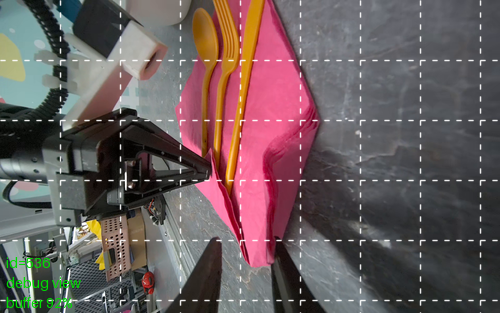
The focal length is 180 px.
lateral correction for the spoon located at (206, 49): Left.
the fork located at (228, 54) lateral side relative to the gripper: Left.
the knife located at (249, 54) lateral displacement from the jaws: Right 5 millimetres.
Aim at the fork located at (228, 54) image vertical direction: Up.
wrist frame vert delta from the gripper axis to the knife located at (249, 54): Up 88 millimetres.
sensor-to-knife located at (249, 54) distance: 126 millimetres.
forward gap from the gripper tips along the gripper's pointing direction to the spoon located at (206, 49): 129 millimetres.
